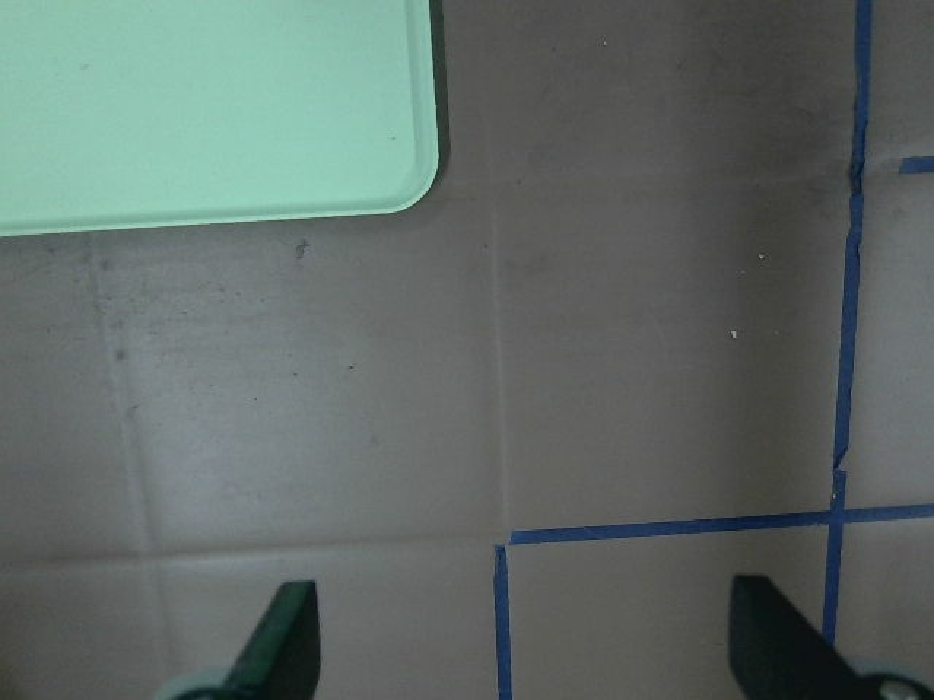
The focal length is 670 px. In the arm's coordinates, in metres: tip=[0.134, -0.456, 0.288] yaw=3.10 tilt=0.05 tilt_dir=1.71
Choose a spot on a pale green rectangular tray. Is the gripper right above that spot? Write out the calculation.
Pale green rectangular tray: pixel (153, 113)
Going straight down, the gripper lands at: (485, 374)
Gap right in the image: about -0.199 m
Gap up in the image: about 0.169 m
Image right, in the arm's axes = (cos(yaw), sin(yaw)) = (cos(3.10), sin(3.10)) = (-0.999, 0.042)
Image up, in the arm's axes = (-sin(yaw), cos(yaw)) = (-0.042, -0.999)
Move = gap right * image right + gap up * image up = -0.199 * (-0.999, 0.042) + 0.169 * (-0.042, -0.999) = (0.192, -0.177) m
Goal = tip + move = (0.134, -0.456) + (0.192, -0.177) = (0.326, -0.633) m
Distance to move = sqrt(0.192^2 + (-0.177)^2) = 0.261 m
Lined up (within 0.02 m)? 0.261 >= 0.02, so no
